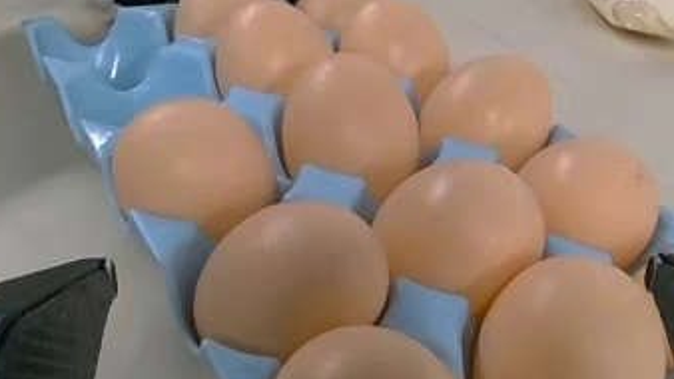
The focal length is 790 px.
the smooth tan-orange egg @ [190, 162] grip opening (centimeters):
4.4
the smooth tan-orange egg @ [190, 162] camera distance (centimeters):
20.4
